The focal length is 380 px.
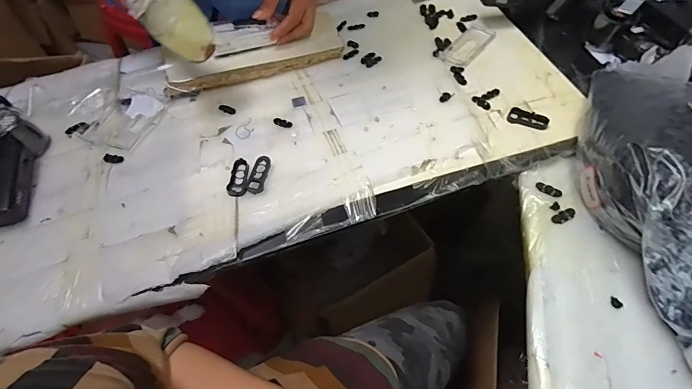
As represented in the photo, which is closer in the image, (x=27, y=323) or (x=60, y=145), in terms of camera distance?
(x=27, y=323)

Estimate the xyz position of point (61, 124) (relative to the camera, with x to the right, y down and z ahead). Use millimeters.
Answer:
(-426, -105, 562)

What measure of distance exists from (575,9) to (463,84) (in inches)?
9.27

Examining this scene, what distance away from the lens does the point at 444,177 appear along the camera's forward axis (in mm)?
469

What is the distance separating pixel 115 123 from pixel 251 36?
0.242m

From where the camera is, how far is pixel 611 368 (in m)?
0.345

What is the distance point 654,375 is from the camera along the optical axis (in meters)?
0.337

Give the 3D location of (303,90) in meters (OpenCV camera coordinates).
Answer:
(-0.064, -0.158, 0.572)

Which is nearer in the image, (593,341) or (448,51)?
(593,341)

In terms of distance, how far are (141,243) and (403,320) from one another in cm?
41.1

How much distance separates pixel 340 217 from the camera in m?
0.447

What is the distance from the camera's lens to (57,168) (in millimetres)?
521

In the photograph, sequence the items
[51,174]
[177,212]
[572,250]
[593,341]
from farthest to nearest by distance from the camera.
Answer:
[51,174]
[177,212]
[572,250]
[593,341]

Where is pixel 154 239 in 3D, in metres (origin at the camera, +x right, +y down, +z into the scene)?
(-0.225, 0.053, 0.440)

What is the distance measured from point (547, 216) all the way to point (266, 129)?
37.7cm

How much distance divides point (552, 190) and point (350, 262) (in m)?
0.799

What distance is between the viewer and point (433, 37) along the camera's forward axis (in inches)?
24.65

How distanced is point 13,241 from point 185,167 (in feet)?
0.723

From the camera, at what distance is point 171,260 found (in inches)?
16.61

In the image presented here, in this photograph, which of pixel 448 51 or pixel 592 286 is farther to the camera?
pixel 448 51

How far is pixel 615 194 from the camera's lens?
1.216 feet

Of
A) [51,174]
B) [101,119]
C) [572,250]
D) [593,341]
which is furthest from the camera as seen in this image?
[101,119]

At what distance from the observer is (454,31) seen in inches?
25.04
